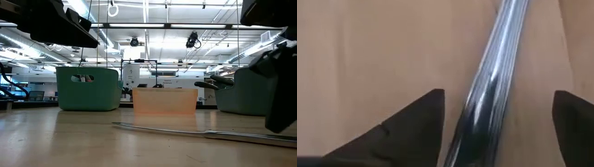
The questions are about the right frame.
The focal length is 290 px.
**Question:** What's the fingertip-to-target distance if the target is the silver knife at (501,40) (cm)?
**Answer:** 2.7 cm

